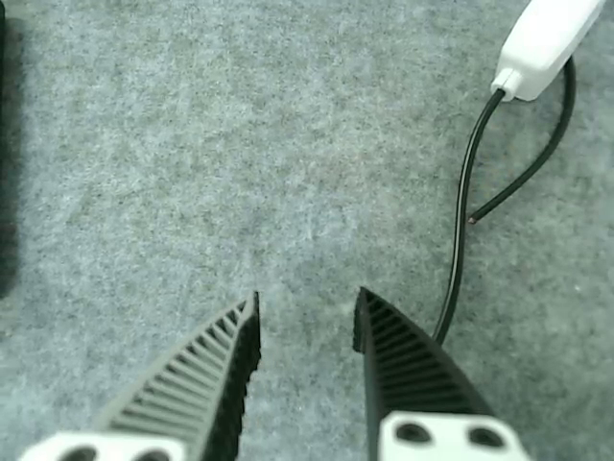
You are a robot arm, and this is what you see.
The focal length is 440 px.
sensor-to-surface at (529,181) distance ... 0.158 meters
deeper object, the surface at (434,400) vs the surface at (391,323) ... the surface at (391,323)
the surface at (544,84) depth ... 0.153 meters
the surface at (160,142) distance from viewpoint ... 0.169 meters
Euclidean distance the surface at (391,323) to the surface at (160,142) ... 0.112 meters
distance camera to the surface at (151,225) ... 0.162 meters
